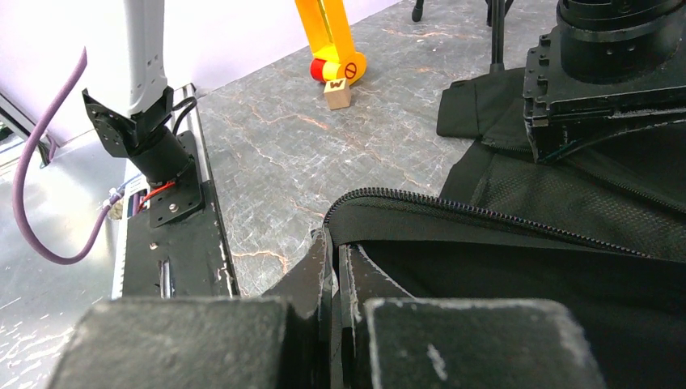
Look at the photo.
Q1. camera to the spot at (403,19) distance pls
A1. Roughly 64.2cm

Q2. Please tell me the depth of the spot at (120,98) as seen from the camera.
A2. Roughly 35.6cm

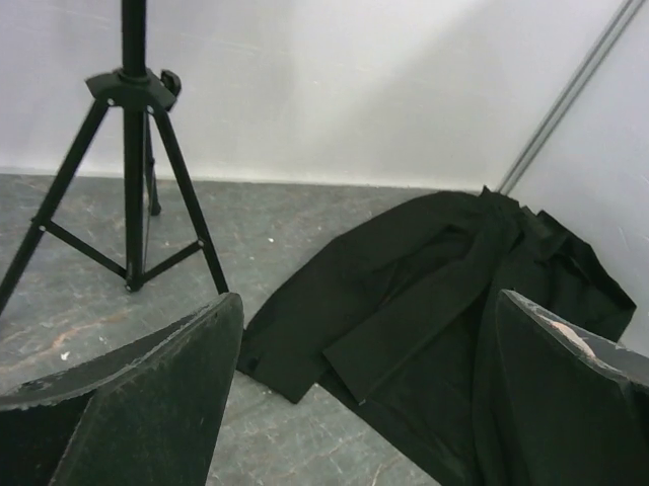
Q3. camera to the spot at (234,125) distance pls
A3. Roughly 76.4cm

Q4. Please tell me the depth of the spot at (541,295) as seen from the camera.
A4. Roughly 79.7cm

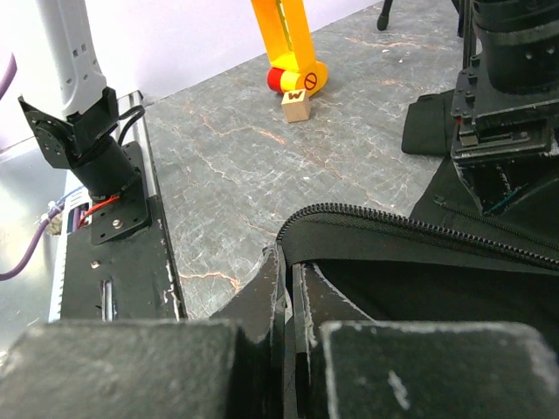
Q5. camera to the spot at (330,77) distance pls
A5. Roughly 55.9cm

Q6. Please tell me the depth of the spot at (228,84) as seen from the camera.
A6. Roughly 64.3cm

